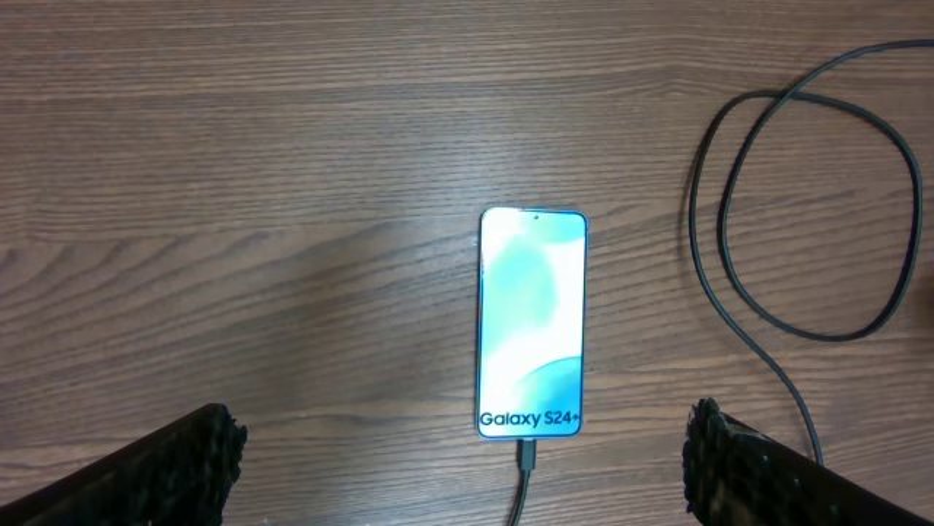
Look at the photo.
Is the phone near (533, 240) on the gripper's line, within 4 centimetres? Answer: No
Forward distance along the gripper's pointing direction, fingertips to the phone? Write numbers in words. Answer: Twenty-three centimetres
